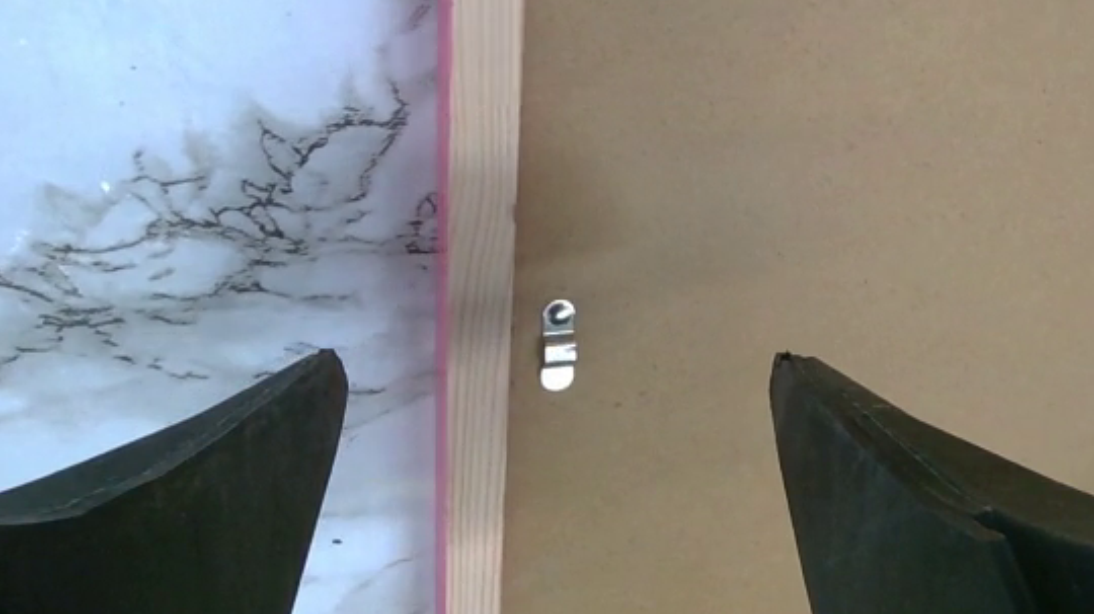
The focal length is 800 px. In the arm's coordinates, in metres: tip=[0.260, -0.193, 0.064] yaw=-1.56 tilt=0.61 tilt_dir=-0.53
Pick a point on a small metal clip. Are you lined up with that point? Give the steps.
Small metal clip: pixel (558, 317)
Spot straight below the gripper: (504, 291)
Offset right in the picture ≈ 0.014 m
Offset up in the picture ≈ -0.009 m
Picture right, in the arm's axes = (cos(yaw), sin(yaw)) = (cos(-1.56), sin(-1.56)) = (0.011, -1.000)
Picture up, in the arm's axes = (-sin(yaw), cos(yaw)) = (1.000, 0.011)
Move = offset right · picture right + offset up · picture up = 0.014 · (0.011, -1.000) + (-0.009) · (1.000, 0.011) = (-0.009, -0.014) m
Goal = tip + move = (0.260, -0.193) + (-0.009, -0.014) = (0.251, -0.207) m
Length of the move = √((-0.009)² + (-0.014)²) = 0.017 m
Lined up (within 0.02 m)? 0.017 < 0.02, so yes
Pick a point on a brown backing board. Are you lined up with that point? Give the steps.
Brown backing board: pixel (882, 63)
Spot straight below the gripper: (504, 291)
Offset right in the picture ≈ 0.100 m
Offset up in the picture ≈ 0.050 m
Picture right, in the arm's axes = (cos(yaw), sin(yaw)) = (cos(-1.56), sin(-1.56)) = (0.011, -1.000)
Picture up, in the arm's axes = (-sin(yaw), cos(yaw)) = (1.000, 0.011)
Move = offset right · picture right + offset up · picture up = 0.100 · (0.011, -1.000) + 0.050 · (1.000, 0.011) = (0.051, -0.099) m
Goal = tip + move = (0.260, -0.193) + (0.051, -0.099) = (0.311, -0.292) m
Length of the move = √(0.051² + (-0.099)²) = 0.111 m
Lined up (within 0.02 m)? 0.111 ≥ 0.02, so no
